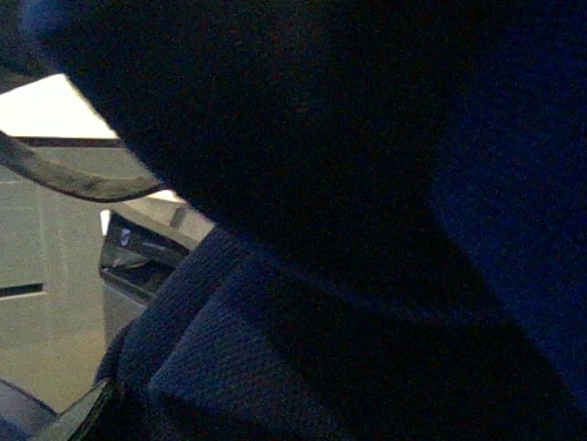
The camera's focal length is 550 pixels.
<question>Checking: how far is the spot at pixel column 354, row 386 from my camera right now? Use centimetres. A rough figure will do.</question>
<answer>approximately 8 centimetres</answer>
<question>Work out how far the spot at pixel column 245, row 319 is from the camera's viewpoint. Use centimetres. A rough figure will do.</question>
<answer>approximately 8 centimetres</answer>
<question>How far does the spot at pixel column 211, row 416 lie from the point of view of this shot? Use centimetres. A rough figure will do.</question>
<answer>approximately 8 centimetres</answer>
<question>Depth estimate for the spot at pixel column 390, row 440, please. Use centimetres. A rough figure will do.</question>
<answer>approximately 8 centimetres</answer>
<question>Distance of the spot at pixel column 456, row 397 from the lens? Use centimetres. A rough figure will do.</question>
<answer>approximately 7 centimetres</answer>
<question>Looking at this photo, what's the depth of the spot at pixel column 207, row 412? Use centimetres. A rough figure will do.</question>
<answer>approximately 8 centimetres</answer>
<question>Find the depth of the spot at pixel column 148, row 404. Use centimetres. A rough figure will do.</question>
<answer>approximately 9 centimetres</answer>
